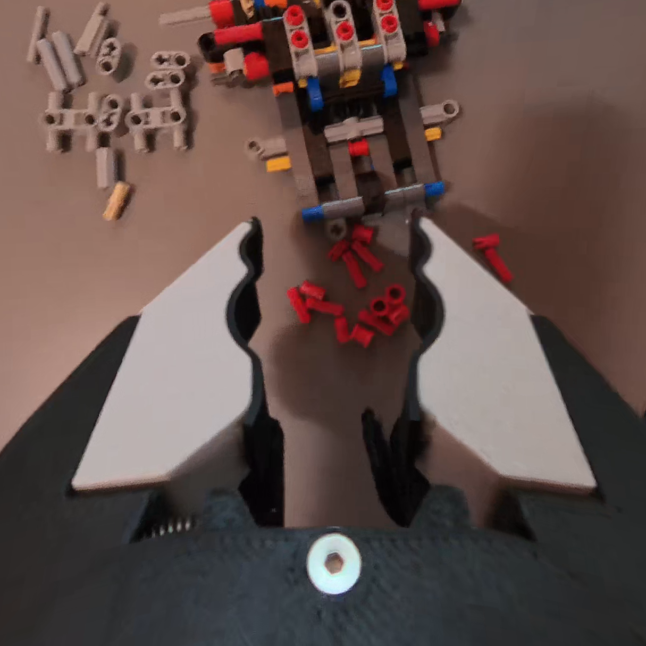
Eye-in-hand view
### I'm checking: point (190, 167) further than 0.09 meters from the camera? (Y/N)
Y

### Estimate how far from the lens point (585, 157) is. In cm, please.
The depth is 17.0 centimeters.

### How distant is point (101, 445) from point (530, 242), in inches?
Around 6.6 inches, point to point.

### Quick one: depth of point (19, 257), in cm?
17.9 centimeters or so.

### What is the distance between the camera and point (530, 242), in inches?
That's 6.8 inches.

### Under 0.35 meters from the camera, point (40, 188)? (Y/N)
Y

